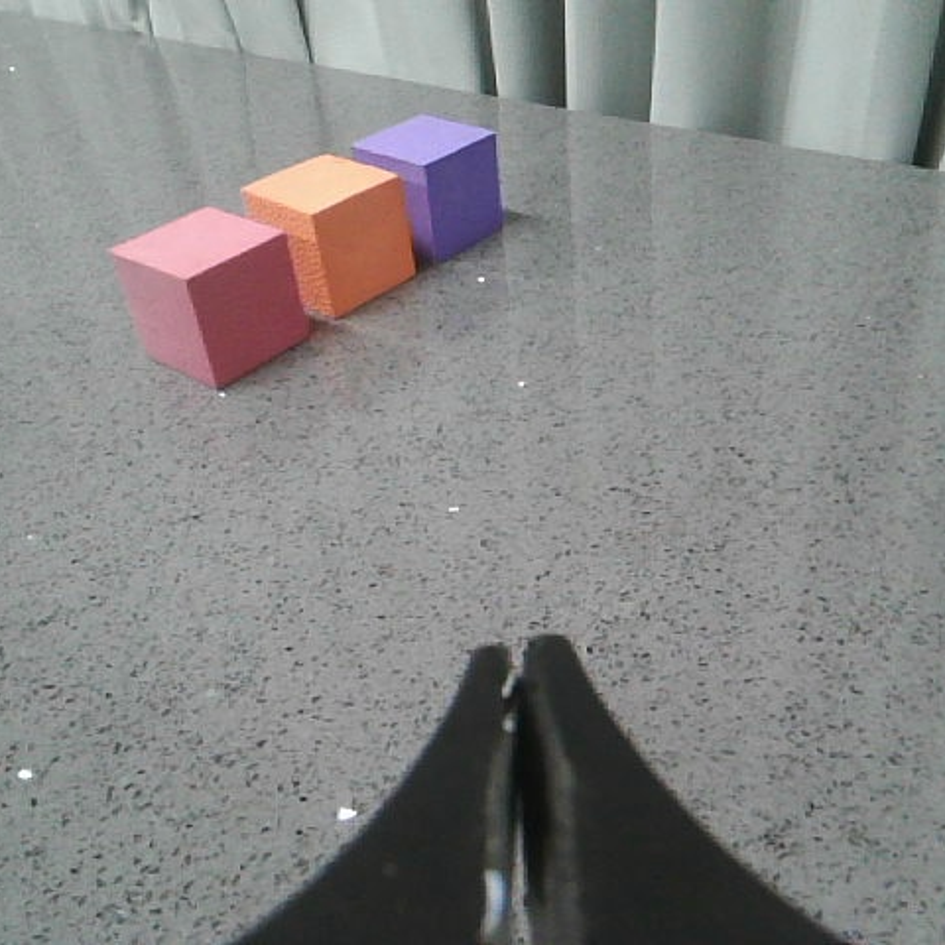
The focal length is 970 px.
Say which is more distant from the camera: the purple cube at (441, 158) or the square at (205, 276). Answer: The purple cube.
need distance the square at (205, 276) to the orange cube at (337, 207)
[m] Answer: Approx. 0.084 metres.
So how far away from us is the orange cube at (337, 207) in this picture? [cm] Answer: Approx. 49.1 centimetres.
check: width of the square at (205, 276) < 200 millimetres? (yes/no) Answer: Yes.
